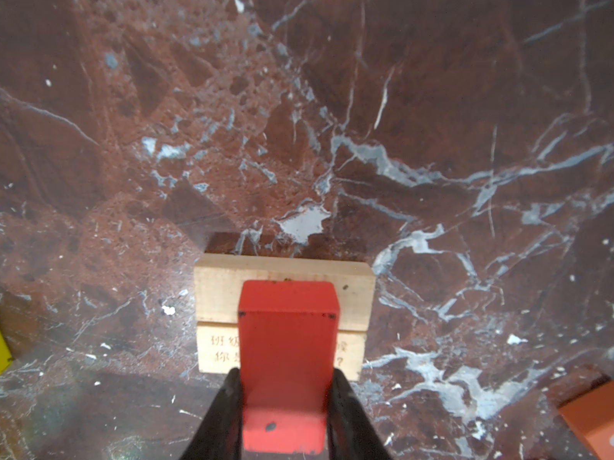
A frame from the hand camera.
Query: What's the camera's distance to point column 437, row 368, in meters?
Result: 0.143 m
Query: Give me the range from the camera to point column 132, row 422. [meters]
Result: 0.143 m
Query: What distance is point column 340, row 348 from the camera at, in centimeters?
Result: 11.8 cm
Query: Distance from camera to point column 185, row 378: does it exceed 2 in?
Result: yes
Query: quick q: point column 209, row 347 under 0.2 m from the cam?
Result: yes
